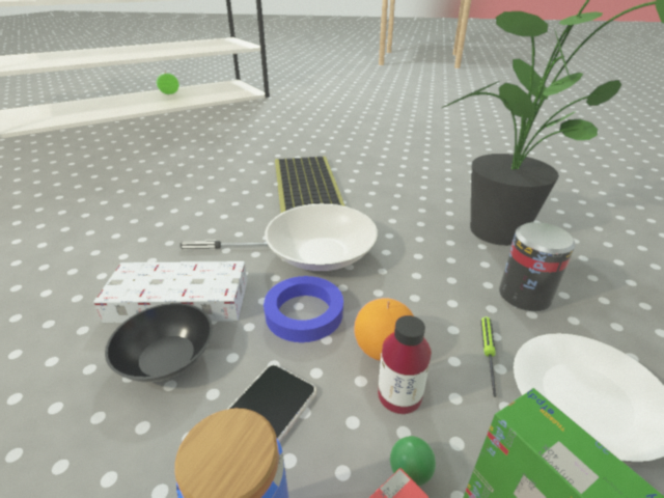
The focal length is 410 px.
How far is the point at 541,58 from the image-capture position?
7.315 ft

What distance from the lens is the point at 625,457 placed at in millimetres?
389

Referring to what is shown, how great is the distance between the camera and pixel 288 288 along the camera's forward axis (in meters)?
0.593

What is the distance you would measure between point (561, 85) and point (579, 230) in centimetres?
32.1

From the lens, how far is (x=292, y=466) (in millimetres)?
401

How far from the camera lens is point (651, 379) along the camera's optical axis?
0.464 m

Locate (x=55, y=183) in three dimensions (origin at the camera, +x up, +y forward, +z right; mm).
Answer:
(152, 936, -638)

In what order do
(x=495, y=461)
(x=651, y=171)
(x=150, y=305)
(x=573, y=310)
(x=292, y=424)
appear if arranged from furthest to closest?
(x=651, y=171) > (x=573, y=310) > (x=150, y=305) > (x=292, y=424) > (x=495, y=461)

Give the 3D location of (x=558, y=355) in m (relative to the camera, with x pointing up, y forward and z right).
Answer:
(-0.132, 0.504, 0.282)

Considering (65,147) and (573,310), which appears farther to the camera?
(65,147)

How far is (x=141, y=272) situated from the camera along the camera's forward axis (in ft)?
1.953

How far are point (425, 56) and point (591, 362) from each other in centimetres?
218.2

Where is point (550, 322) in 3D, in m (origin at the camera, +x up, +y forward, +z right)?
(-0.102, 0.564, 0.304)

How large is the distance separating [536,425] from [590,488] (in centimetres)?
3.7

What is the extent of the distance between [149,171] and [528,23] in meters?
0.846

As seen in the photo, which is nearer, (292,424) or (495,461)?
(495,461)

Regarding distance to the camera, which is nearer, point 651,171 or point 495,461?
point 495,461

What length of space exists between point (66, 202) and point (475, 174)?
82.1cm

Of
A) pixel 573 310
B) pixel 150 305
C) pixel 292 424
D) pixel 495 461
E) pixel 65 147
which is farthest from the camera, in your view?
pixel 65 147

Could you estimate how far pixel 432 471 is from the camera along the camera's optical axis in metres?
0.368

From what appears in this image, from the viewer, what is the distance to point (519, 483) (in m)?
0.244

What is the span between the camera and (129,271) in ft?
1.960

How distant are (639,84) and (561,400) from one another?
6.111 feet
